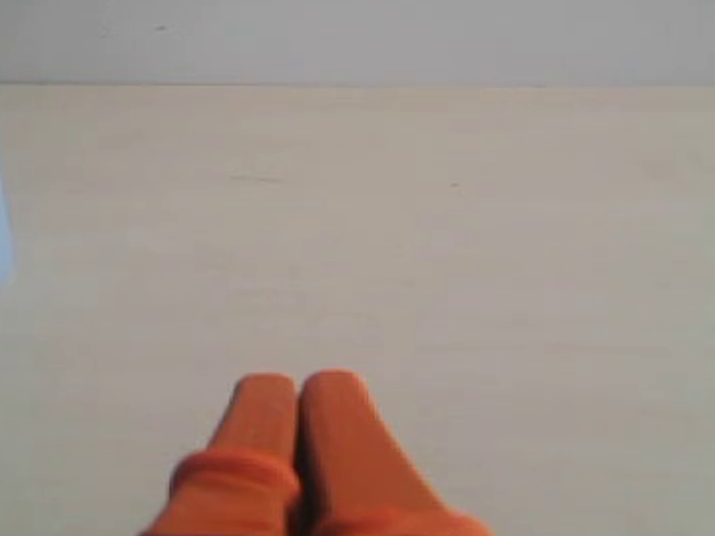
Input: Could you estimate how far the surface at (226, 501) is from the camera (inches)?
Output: 3.5
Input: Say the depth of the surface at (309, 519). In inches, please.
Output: 4.1
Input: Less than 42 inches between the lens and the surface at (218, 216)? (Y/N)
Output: Y
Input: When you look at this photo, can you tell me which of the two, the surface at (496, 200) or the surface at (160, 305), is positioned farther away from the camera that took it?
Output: surface at (496, 200)
